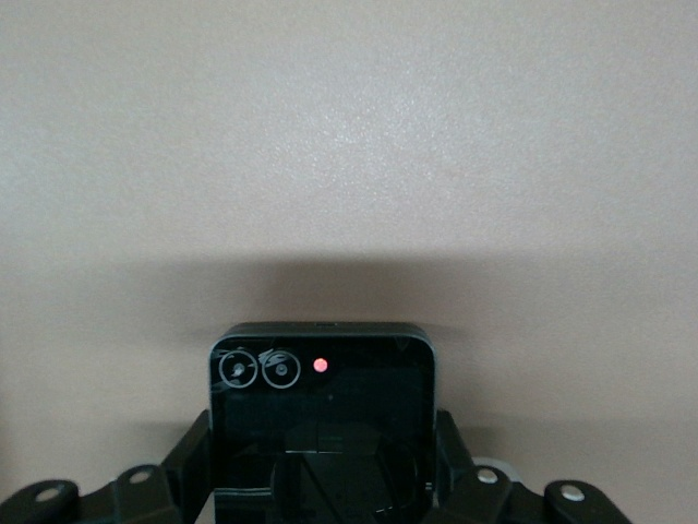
Taking depth into account, the surface at x=337, y=372 and the surface at x=63, y=463 are 11.1 centimetres apart.
Taking depth into account, the small black phone seen at x=321, y=426 and the surface at x=273, y=38 are 12.4 centimetres apart.
Taking depth into account, the surface at x=522, y=59 and the surface at x=674, y=292 are 9.2 centimetres apart.
Taking depth into account, the surface at x=193, y=357 and the surface at x=169, y=432 are 3.0 centimetres apart.
From the camera's viewpoint, the closer of the surface at x=63, y=463 and the small black phone seen at x=321, y=426 is the small black phone seen at x=321, y=426.
The surface at x=193, y=357 sits 14.8 centimetres from the camera.
Along the camera's viewing axis, the surface at x=273, y=38 is 13.4 centimetres out.
